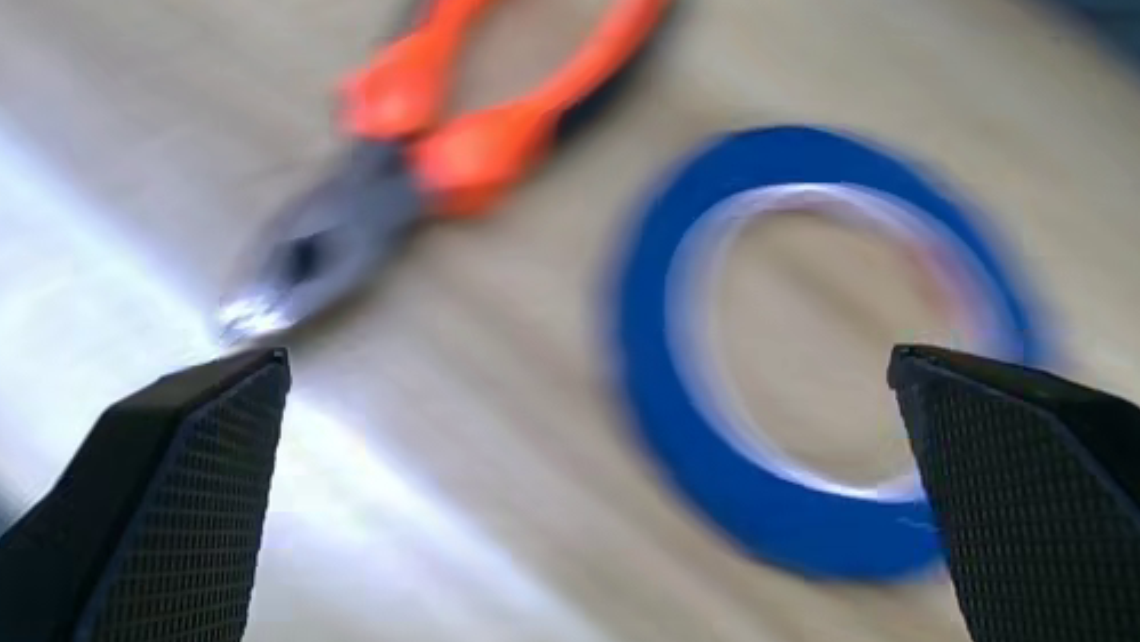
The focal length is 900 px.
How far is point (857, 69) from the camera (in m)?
0.262
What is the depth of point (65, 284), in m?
0.186
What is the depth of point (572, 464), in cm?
19.9
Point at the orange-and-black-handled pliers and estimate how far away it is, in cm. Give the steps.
Position in the image: (412, 165)
Opposite edges: (360, 69), (506, 191)
Size in pixels = sqrt((506 - 360)^2 + (191 - 69)^2) = 190 px
Actual size ≈ 4.5 cm
Distance from the camera = focal length * actual size / size in pixels = 900 * 4.5 / 190 = 21.3 cm
